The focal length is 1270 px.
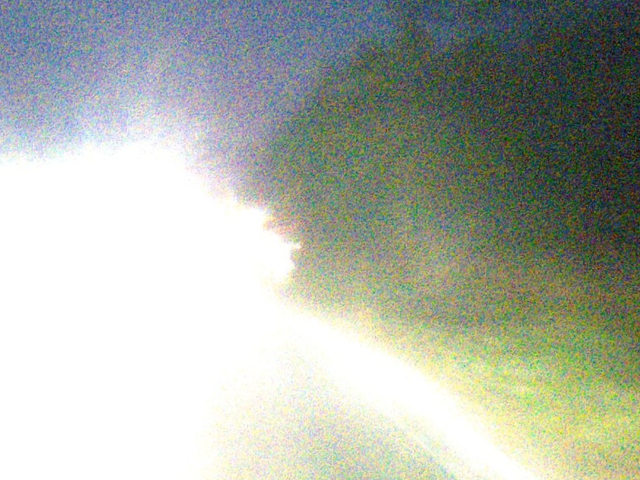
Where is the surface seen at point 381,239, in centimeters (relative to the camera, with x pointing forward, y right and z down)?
(3700, 178, -2)

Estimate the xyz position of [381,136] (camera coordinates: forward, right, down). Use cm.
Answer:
(2980, 140, -229)

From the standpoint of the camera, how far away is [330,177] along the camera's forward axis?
120 feet

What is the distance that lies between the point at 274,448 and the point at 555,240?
1808 centimetres

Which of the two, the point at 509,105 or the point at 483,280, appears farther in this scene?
the point at 509,105

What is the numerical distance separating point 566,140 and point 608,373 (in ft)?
44.9

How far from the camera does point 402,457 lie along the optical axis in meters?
8.65

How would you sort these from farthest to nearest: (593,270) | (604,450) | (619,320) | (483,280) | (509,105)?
(509,105)
(483,280)
(593,270)
(619,320)
(604,450)

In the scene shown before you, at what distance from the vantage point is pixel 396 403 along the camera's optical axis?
37.8 feet

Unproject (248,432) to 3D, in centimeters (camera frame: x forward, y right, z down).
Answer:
(960, -54, 138)

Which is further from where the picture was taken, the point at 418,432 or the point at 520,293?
the point at 520,293

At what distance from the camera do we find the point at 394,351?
14.0 meters

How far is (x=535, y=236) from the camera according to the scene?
1095 inches

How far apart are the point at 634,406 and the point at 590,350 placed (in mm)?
3819

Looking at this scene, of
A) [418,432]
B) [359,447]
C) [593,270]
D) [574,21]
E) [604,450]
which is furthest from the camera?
[574,21]

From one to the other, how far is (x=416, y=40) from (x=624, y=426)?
899 inches

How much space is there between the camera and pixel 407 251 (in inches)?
1268

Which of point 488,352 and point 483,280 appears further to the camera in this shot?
point 483,280

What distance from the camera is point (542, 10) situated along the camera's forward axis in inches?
841

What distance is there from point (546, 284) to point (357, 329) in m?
7.07

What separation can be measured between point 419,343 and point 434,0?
28.7ft

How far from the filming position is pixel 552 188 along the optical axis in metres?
29.9

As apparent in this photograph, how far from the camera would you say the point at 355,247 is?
4262 centimetres
